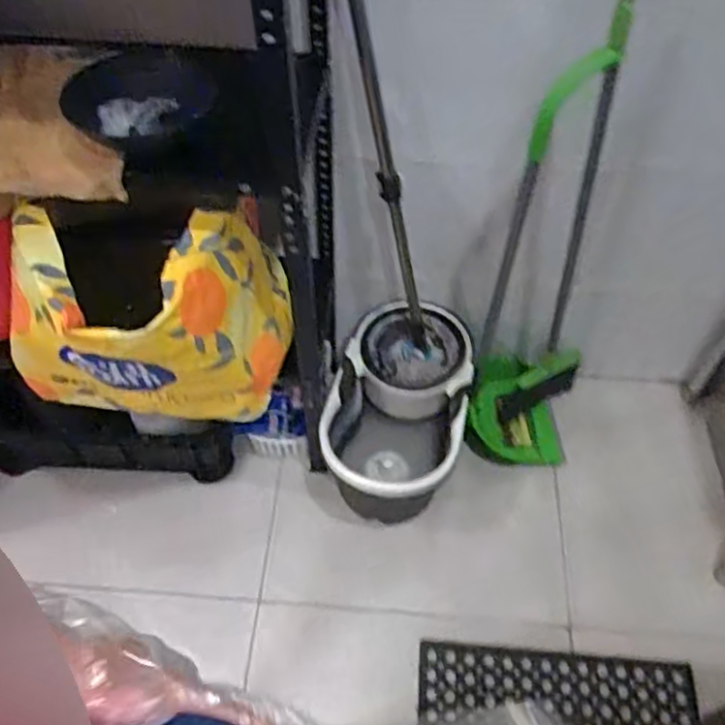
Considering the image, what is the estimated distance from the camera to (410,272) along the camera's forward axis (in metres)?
1.49

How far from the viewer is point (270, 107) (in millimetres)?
952

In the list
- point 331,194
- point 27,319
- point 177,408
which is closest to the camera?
point 27,319

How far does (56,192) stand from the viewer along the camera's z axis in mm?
914

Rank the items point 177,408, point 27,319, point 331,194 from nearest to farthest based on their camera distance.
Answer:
point 27,319 → point 177,408 → point 331,194

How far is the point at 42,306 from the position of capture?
915 millimetres

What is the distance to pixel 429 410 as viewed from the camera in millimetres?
1528

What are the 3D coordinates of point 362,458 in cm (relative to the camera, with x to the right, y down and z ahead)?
(0.1, 19.8, 146.0)

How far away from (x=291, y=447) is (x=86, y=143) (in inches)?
31.53

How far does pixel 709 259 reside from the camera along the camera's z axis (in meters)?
1.44

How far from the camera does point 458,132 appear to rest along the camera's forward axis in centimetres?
124.2

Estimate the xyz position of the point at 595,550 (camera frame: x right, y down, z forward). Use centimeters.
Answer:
(45.8, 36.8, 139.6)

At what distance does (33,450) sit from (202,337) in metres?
0.72

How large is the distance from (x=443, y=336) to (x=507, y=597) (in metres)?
0.53

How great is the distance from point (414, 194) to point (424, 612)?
79.5 centimetres

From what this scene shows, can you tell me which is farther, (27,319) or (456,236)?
(456,236)

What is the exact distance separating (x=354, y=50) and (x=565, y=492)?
3.150ft

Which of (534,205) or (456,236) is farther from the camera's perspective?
(456,236)

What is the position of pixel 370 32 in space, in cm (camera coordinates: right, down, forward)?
(1.2, -49.8, 107.1)

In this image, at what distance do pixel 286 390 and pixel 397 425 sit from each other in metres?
0.25

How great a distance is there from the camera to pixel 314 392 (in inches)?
58.71

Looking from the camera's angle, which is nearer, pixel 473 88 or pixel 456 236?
pixel 473 88

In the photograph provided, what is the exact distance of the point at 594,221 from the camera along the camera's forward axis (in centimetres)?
141.1
